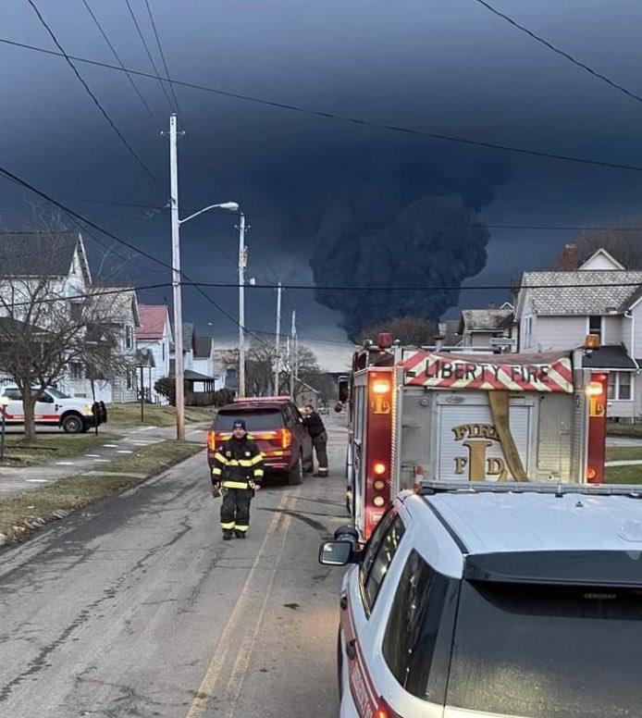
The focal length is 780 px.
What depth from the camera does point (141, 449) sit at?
25.0 metres

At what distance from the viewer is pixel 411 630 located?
7.70 feet

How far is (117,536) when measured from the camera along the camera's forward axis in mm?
10898

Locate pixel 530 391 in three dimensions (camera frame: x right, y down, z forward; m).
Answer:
(2.22, 0.35, 8.23)

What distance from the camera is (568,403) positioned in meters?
8.34

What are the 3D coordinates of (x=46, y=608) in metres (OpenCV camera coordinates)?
(-2.52, 2.29, 7.12)

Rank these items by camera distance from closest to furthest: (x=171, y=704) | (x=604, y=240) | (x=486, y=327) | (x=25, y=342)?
(x=171, y=704) < (x=25, y=342) < (x=486, y=327) < (x=604, y=240)

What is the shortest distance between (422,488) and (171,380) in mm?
62410

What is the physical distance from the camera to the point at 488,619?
2213 mm

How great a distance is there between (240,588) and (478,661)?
604 centimetres

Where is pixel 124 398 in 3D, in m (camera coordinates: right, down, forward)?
(-14.51, 2.90, 57.31)

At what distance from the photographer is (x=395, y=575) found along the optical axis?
2.84 m

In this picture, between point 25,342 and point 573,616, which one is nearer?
point 573,616

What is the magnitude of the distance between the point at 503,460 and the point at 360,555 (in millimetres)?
4320

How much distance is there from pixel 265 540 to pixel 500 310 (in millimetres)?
55003

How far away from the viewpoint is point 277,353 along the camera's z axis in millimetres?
70312

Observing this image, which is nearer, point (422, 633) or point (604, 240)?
point (422, 633)

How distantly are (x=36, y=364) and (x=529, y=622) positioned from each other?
22157 mm

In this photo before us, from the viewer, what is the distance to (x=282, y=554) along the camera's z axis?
9.57 metres

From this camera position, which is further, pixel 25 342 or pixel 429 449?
pixel 25 342

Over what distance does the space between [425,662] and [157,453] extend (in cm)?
2206

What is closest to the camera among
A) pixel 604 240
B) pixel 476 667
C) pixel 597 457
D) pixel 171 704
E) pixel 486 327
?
pixel 476 667

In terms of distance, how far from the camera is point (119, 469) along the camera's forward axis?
63.2ft
